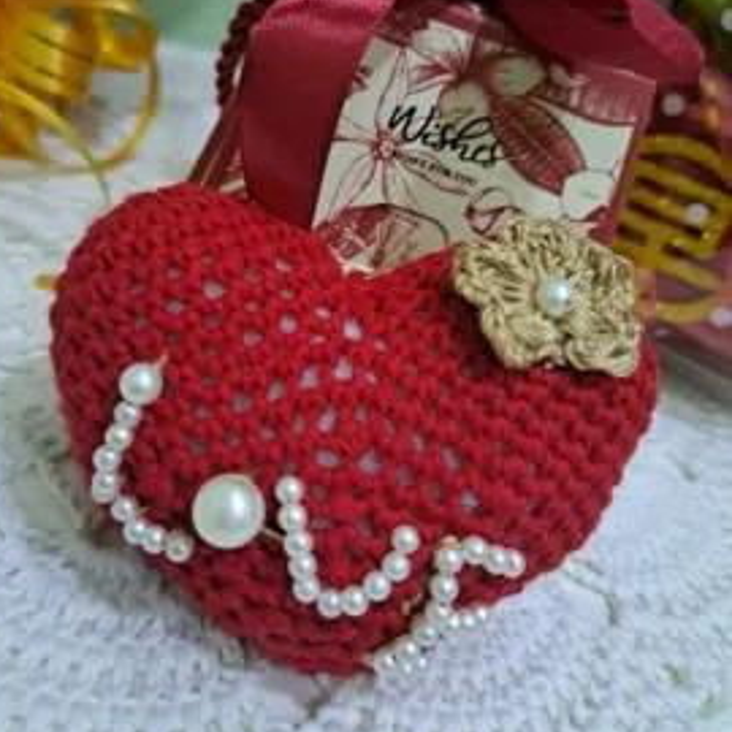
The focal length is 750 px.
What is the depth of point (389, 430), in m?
0.138
